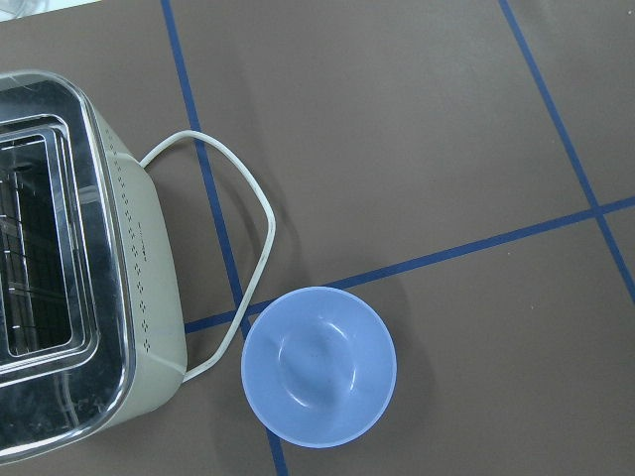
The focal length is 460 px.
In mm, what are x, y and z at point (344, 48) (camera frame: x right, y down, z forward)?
(32, -225, 540)

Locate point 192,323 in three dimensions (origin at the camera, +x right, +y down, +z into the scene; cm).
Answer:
(-12.5, 8.4, 46.3)

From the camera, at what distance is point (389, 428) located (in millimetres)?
448

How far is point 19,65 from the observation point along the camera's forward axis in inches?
20.31

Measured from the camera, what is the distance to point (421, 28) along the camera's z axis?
1.811 feet

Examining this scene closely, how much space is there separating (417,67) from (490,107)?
97 millimetres

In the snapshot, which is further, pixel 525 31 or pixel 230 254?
pixel 525 31

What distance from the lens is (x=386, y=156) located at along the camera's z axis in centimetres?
51.2

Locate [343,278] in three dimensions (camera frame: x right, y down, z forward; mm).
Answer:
(27, 40, 480)

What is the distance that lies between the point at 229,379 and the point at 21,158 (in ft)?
0.864

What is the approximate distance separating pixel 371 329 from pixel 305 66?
30.9 centimetres

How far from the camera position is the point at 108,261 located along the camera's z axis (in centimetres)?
29.1

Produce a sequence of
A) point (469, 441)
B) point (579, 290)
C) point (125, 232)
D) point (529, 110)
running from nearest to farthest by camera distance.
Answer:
point (125, 232), point (469, 441), point (579, 290), point (529, 110)

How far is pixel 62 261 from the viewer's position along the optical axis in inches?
11.41

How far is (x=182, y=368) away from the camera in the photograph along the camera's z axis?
411mm

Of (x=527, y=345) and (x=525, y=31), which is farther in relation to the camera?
(x=525, y=31)

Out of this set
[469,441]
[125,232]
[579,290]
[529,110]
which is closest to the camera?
[125,232]

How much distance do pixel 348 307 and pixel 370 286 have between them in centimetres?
5.7

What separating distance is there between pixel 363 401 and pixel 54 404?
0.836 ft

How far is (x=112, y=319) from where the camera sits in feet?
0.925

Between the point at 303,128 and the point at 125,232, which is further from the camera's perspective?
the point at 303,128

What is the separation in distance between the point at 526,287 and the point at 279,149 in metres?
0.303

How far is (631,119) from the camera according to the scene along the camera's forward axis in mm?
538
